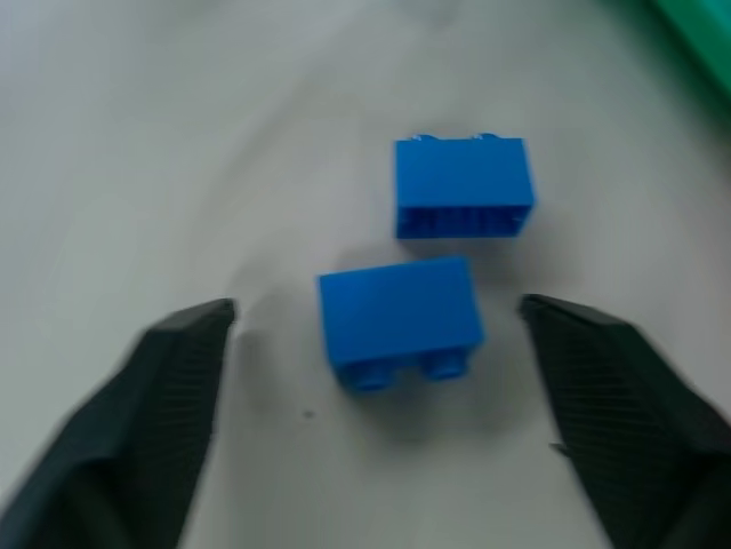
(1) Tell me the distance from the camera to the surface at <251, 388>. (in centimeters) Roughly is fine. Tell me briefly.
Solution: Close to 10 cm.
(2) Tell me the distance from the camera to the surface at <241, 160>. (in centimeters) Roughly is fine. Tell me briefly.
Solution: Close to 12 cm.
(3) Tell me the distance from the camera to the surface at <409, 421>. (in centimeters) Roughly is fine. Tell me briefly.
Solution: Close to 10 cm.
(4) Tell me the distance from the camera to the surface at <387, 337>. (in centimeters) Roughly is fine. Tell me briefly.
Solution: Close to 9 cm.
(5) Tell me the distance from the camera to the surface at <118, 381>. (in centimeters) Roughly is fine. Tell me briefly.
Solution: Close to 7 cm.
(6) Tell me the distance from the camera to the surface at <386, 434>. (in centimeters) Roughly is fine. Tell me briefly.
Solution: Close to 10 cm.
